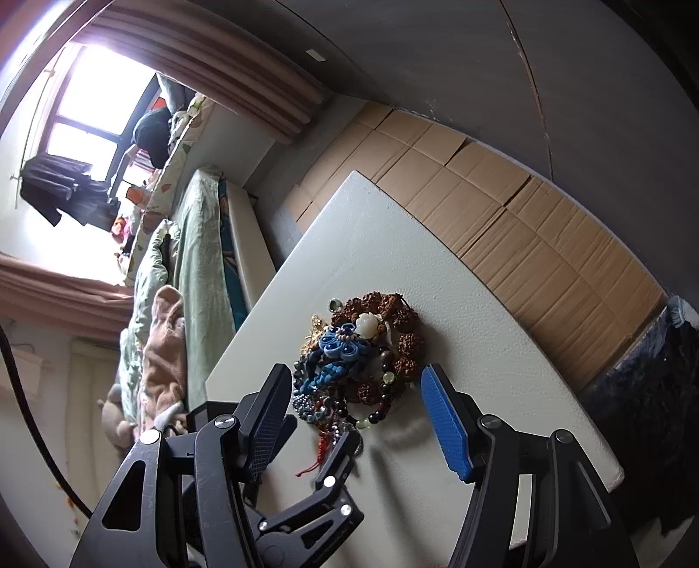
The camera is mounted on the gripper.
Measured from the camera, is the point at [279, 174] farther than the point at [466, 326]? Yes
In the actual world, the point at [181, 162] is how far from the table near [481, 350] (cm)? A rough figure will do. Number only. 176
Judge whether the point at [181, 162] lies more than 200 centimetres away from the camera. No
